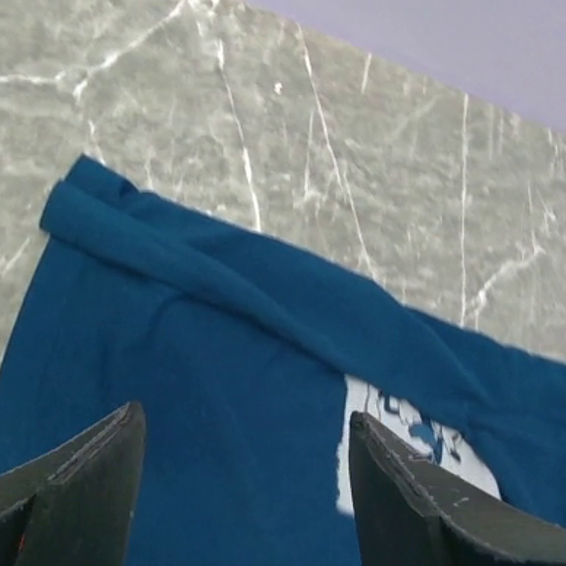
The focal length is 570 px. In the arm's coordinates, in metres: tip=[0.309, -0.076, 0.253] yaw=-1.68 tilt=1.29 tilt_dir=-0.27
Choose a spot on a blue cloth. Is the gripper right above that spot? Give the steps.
Blue cloth: pixel (184, 312)
Where the gripper would land: (65, 502)
Offset right in the picture ≈ 0.063 m
Offset up in the picture ≈ 0.137 m
Picture right, in the arm's axes = (cos(yaw), sin(yaw)) = (cos(-1.68), sin(-1.68)) = (-0.109, -0.994)
Picture up, in the arm's axes = (-sin(yaw), cos(yaw)) = (0.994, -0.109)
Move = offset right · picture right + offset up · picture up = 0.063 · (-0.109, -0.994) + 0.137 · (0.994, -0.109) = (0.129, -0.078) m
Target = tip + move = (0.309, -0.076) + (0.129, -0.078) = (0.438, -0.154) m
Distance to move = √(0.129² + (-0.078)²) = 0.151 m
Lined up (within 0.02 m)? 0.151 ≥ 0.02, so no
